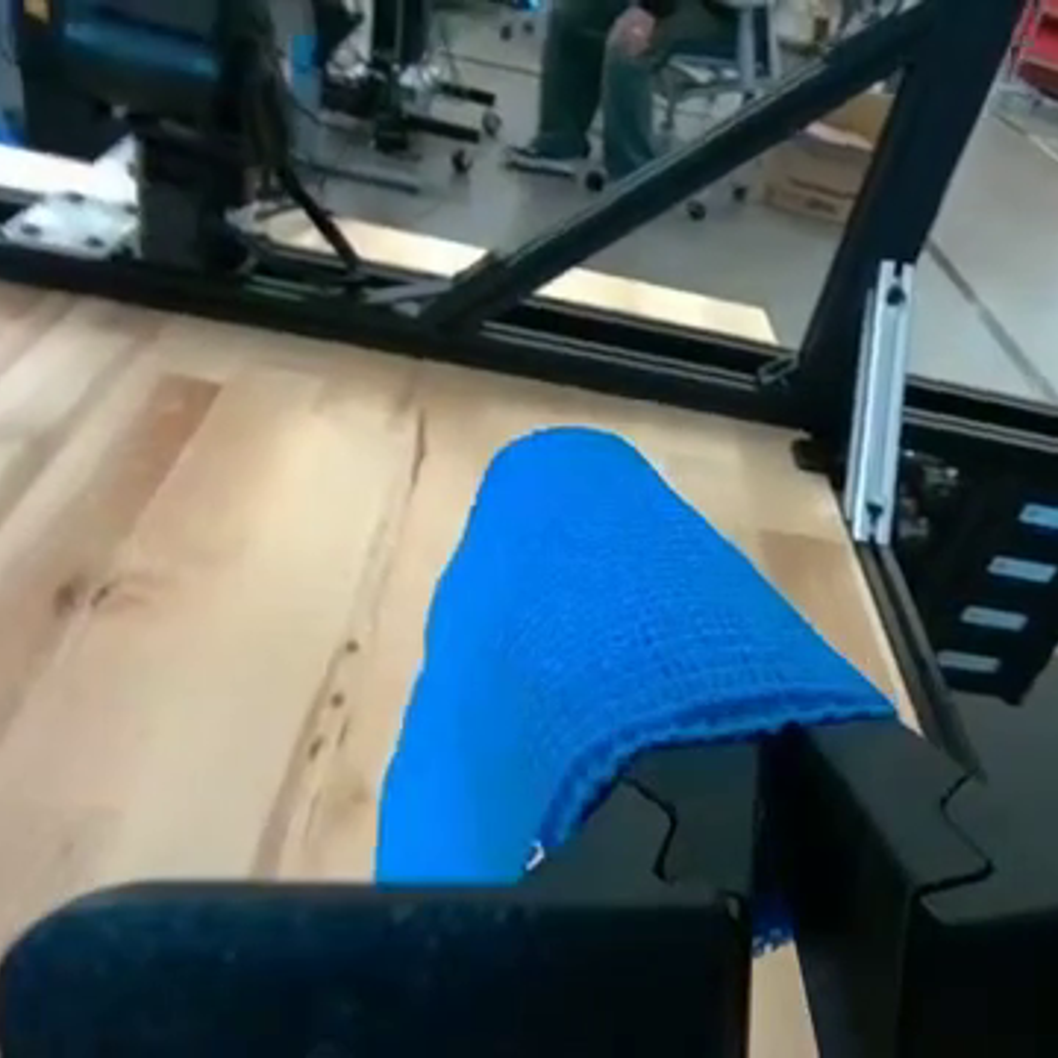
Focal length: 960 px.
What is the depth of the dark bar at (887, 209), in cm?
50.5
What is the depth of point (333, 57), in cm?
280.9
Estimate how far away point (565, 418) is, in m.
0.52
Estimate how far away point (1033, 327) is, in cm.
332.9
